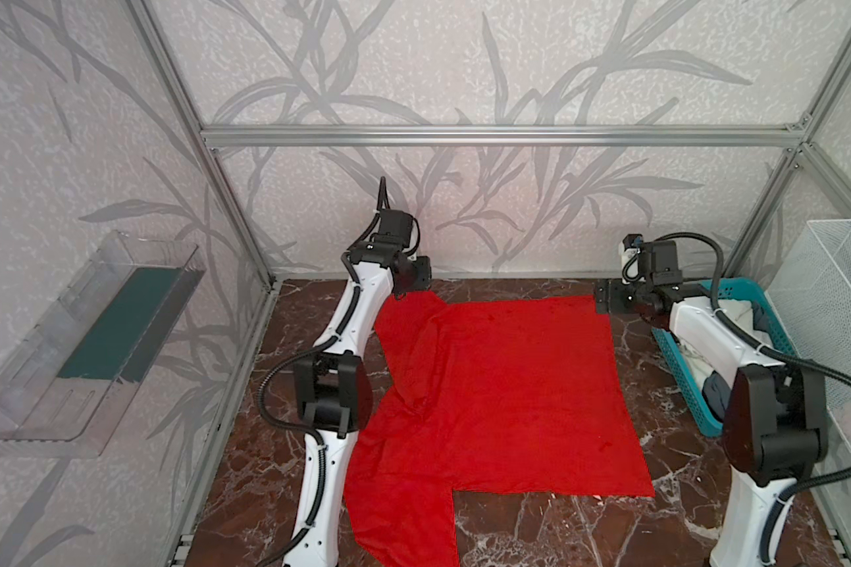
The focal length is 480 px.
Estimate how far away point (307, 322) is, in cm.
115.0
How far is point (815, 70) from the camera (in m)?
0.897
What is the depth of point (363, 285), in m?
0.749
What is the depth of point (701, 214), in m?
1.157
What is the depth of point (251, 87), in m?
0.915
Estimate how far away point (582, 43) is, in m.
0.866
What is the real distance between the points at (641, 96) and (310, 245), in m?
0.825
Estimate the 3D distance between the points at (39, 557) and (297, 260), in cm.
77.7
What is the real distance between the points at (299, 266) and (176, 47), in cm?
53.2
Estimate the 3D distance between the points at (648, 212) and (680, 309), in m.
0.523
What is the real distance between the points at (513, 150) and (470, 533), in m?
0.758
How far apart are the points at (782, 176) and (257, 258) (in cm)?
121.5
